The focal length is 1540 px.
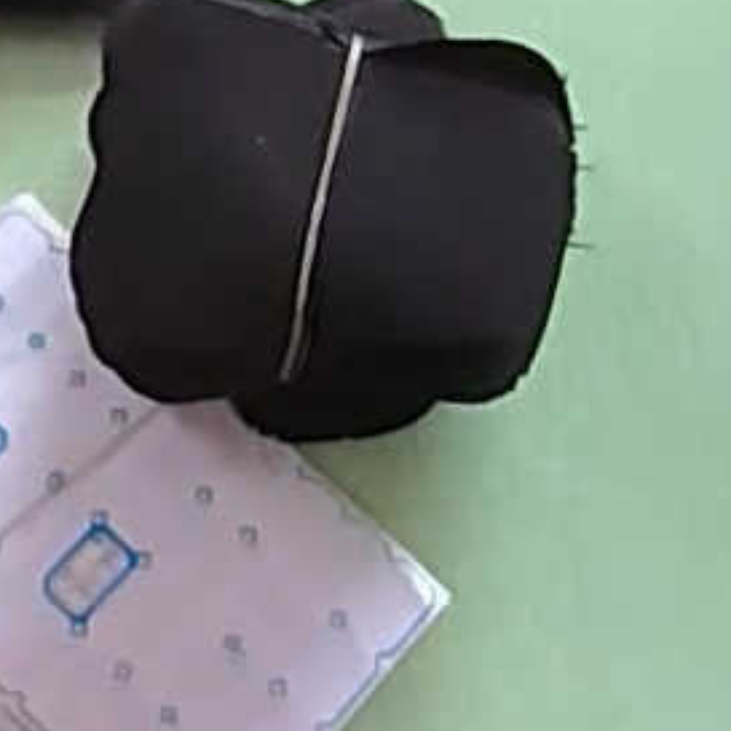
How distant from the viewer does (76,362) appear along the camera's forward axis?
52.2cm

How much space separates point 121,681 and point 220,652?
0.104 feet

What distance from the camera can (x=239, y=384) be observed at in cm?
48.5

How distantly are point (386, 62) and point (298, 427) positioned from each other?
127mm

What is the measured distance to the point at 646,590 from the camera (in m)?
0.525

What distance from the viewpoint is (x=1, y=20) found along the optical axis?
54.4cm

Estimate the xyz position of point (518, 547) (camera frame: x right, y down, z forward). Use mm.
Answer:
(51, 60, 523)

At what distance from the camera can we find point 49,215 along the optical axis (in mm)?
538

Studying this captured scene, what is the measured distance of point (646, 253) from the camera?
0.554 m

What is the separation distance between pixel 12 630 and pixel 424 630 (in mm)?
130

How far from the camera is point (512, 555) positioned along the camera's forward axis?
1.714ft

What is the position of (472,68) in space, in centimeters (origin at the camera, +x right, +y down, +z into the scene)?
(3.2, -8.9, 45.5)

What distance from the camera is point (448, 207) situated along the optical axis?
0.448 metres

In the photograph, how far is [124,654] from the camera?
1.625 ft

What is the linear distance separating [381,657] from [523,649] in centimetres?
4.8

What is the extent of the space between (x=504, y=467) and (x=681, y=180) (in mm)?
127

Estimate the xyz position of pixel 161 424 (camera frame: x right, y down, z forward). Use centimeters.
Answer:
(-6.8, 1.9, 51.7)
